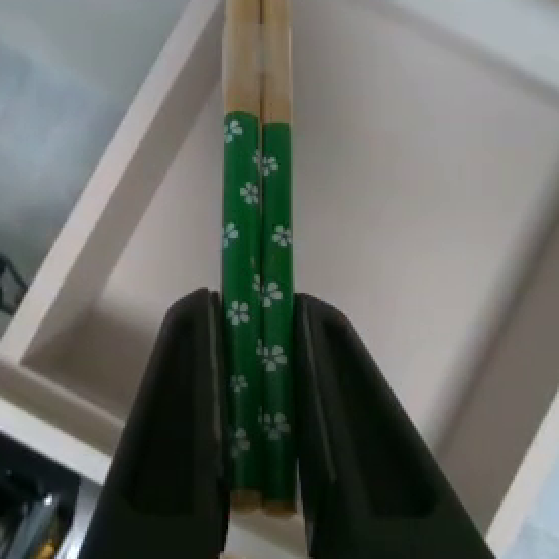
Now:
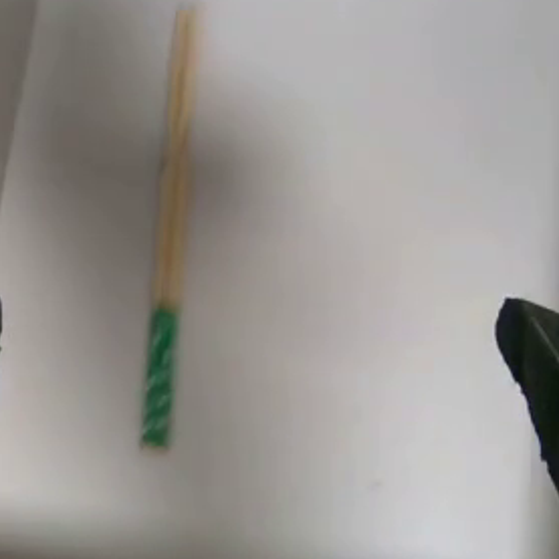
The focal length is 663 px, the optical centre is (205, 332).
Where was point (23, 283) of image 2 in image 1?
[186, 180]
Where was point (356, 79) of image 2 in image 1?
[424, 127]
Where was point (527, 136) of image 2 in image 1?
[515, 196]
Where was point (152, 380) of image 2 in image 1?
[240, 261]
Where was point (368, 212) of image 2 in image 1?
[401, 208]
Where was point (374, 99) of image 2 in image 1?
[430, 142]
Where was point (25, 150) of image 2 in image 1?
[213, 102]
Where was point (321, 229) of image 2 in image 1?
[370, 208]
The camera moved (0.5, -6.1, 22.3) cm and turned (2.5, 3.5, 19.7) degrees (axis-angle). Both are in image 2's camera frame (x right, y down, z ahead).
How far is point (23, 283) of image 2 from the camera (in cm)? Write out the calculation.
Match in image 1: (186, 180)
Lens distortion: small
With the camera's turn undone = (186, 180) rotated by (-2.5, -3.5, -19.7) degrees = (101, 231)
Disparity in x = 101 − 23 = 78 px
Pixels from centre = 101 − 205 = -104 px
Depth = (focal length × move right − pixels from centre × move ahead) ÷ disparity = (663 × 0.5 − (-104) × 22.3) ÷ 78 = (331.5 − (-2319.2)) ÷ 78 = 2650.7 ÷ 78 = 34.0 cm
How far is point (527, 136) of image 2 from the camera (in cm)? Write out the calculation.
Match in image 1: (515, 196)
Lens distortion: small
With the camera's turn undone = (515, 196) rotated by (-2.5, -3.5, -19.7) degrees = (408, 142)
Disparity in x = 408 − 527 = -119 px
Pixels from centre = 408 − 205 = 203 px
Depth = (focal length × move right − pixels from centre × move ahead) ÷ disparity = (663 × 0.5 − 203 × 22.3) ÷ (-119) = (331.5 − 4526.9) ÷ (-119) = -4195.4 ÷ (-119) = 35.3 cm
